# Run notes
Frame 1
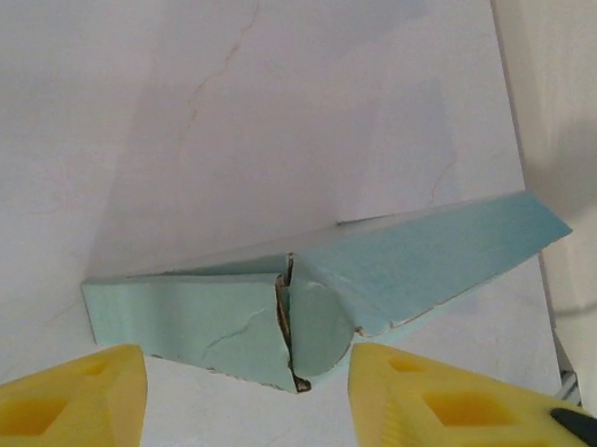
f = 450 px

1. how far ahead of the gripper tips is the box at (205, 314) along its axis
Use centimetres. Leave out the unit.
4.0
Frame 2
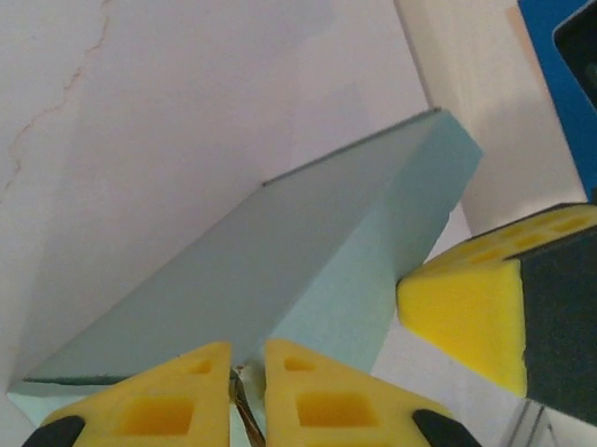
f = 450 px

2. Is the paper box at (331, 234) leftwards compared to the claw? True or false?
false
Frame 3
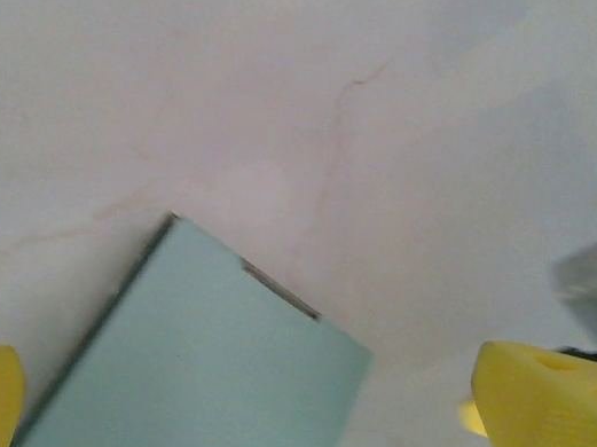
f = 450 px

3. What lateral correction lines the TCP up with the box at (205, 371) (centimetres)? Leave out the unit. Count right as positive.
-1.8
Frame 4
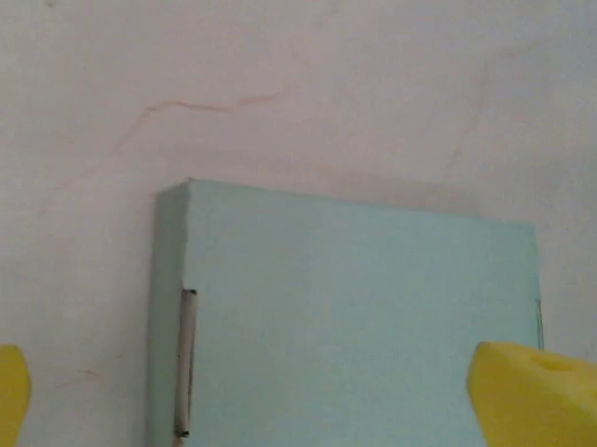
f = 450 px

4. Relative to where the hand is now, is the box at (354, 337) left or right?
right
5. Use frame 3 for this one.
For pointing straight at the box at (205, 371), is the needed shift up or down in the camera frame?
down
